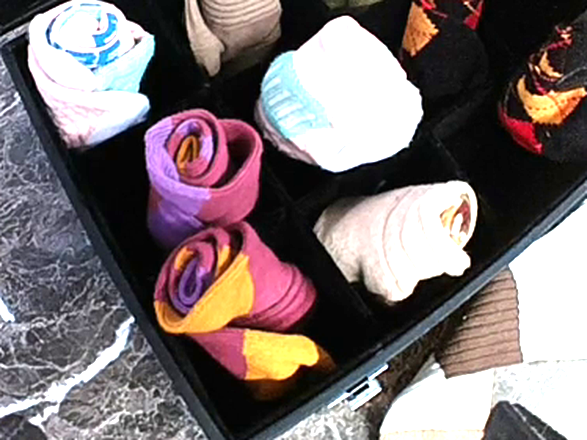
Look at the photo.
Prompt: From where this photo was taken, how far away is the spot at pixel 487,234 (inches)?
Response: 10.5 inches

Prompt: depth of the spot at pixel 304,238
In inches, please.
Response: 10.2 inches

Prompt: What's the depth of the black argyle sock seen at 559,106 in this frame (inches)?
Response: 10.1 inches

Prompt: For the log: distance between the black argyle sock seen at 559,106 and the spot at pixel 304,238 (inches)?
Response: 5.9 inches

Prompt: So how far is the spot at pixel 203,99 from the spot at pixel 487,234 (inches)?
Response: 6.5 inches

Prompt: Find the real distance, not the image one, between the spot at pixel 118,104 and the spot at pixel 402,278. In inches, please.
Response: 6.3 inches

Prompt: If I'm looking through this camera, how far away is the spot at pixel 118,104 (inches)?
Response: 9.9 inches

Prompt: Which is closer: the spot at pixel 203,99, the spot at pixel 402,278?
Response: the spot at pixel 402,278

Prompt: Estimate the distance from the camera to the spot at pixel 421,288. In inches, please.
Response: 9.8 inches

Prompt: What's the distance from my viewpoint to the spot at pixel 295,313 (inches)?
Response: 10.5 inches

